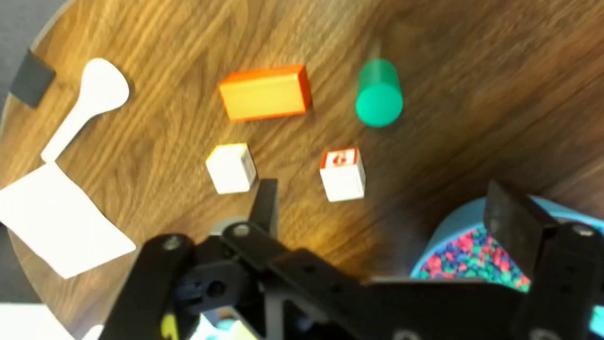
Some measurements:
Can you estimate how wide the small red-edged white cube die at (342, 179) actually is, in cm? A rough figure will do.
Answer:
3cm
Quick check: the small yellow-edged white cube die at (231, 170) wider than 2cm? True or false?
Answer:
true
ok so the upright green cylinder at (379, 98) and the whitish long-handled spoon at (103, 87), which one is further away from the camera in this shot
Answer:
the whitish long-handled spoon
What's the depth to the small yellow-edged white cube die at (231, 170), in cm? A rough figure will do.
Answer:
32cm
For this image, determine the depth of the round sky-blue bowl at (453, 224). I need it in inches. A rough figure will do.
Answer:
12in
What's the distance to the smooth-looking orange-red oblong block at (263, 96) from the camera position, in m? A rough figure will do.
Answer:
0.28m
